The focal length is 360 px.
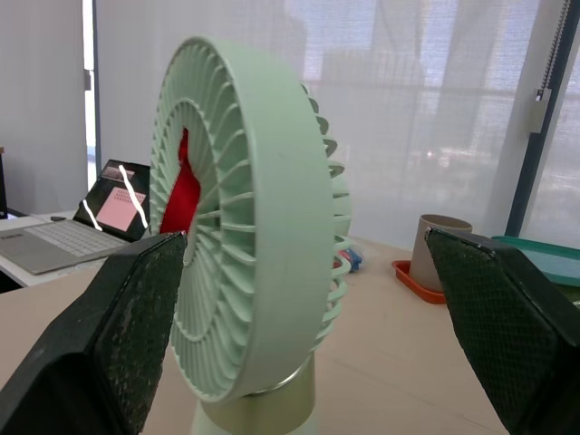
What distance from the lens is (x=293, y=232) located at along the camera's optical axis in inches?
3.94

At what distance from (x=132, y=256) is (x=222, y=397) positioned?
7.3 cm

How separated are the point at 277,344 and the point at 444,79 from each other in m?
0.739

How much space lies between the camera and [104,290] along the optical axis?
0.214 ft

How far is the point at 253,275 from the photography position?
103 mm

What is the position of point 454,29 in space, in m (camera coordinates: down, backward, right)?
(-0.361, -0.678, 0.317)

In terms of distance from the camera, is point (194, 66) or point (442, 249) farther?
point (194, 66)

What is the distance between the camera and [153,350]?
0.075 metres

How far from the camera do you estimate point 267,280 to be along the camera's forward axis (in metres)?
0.099

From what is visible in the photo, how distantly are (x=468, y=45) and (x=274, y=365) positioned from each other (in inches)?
29.71

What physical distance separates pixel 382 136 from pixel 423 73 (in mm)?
147

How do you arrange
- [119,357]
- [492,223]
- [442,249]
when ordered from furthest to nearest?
[492,223] → [442,249] → [119,357]

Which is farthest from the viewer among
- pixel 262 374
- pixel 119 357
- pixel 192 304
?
pixel 192 304

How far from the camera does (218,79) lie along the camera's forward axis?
4.60 inches

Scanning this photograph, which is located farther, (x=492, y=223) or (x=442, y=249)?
(x=492, y=223)

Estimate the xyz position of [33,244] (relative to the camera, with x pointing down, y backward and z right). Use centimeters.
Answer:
(6.1, -76.8, -56.0)

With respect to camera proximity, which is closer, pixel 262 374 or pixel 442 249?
pixel 442 249

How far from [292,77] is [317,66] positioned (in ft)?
2.530

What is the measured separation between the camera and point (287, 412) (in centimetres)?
17.2

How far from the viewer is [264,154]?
0.324ft

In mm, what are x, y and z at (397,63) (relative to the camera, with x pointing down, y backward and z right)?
(-320, -741, 224)

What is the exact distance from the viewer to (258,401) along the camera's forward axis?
0.547 ft

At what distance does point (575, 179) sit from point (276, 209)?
74.2 centimetres
